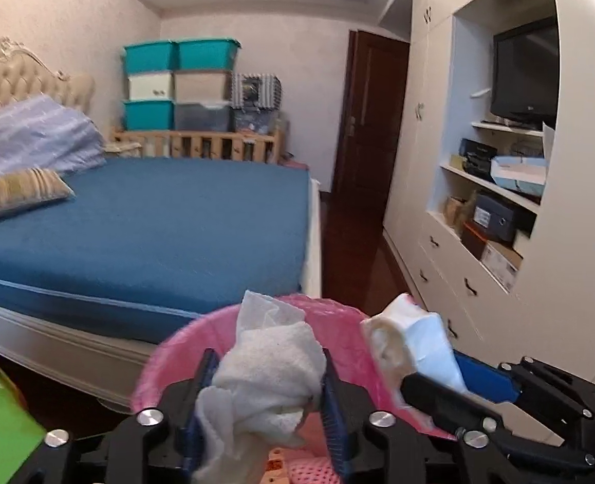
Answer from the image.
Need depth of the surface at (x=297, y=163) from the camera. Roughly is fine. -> 135 in.
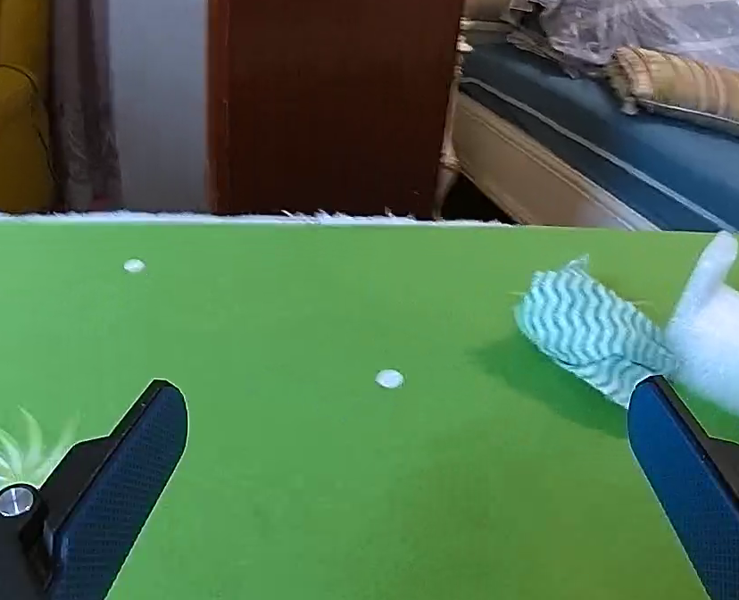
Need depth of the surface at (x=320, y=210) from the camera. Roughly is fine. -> 24 in.
